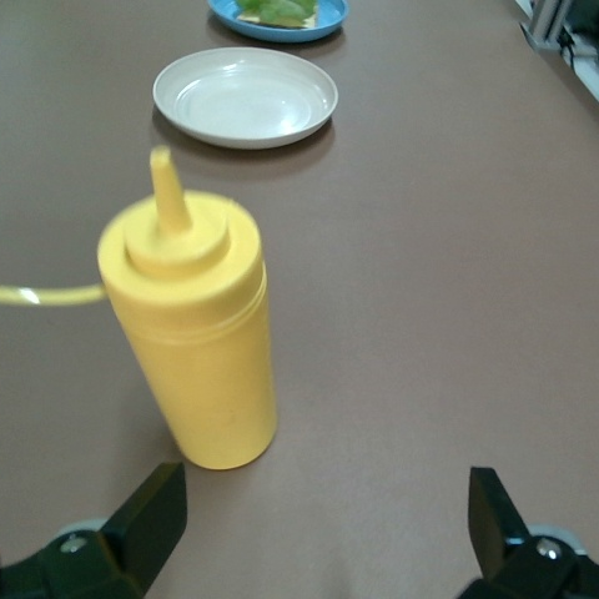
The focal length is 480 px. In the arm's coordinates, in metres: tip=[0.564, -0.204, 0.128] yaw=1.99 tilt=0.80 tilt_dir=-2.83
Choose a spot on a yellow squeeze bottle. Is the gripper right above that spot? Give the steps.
Yellow squeeze bottle: pixel (179, 255)
Going straight down, the gripper lands at: (319, 559)
Gap right in the image ≈ -0.056 m
Gap up in the image ≈ 0.062 m
Image right, in the arm's axes = (cos(yaw), sin(yaw)) = (cos(1.99), sin(1.99)) = (-0.407, 0.913)
Image up, in the arm's axes = (-sin(yaw), cos(yaw)) = (-0.913, -0.407)
Move = gap right × image right + gap up × image up = -0.056 × (-0.407, 0.913) + 0.062 × (-0.913, -0.407) = (-0.034, -0.076) m
Goal = tip + move = (0.564, -0.204) + (-0.034, -0.076) = (0.530, -0.280) m
Length of the move = √((-0.034)² + (-0.076)²) = 0.083 m
Lined up (within 0.02 m)? 0.083 ≥ 0.02, so no
